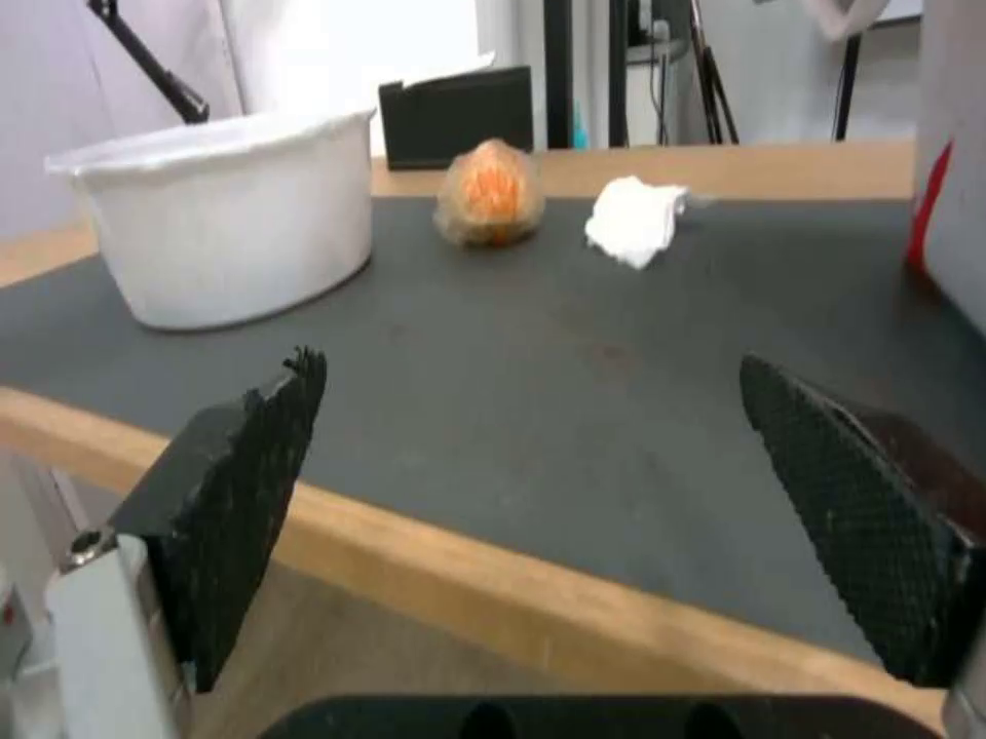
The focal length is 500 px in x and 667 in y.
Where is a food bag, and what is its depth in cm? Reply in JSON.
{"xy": [491, 192], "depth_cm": 40.2}
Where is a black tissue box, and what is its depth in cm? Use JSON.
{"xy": [457, 112], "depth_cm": 69.0}
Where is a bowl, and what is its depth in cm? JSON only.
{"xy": [222, 209], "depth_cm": 31.3}
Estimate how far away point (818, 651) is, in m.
0.134
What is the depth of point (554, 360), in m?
0.269
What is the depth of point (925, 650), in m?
0.072
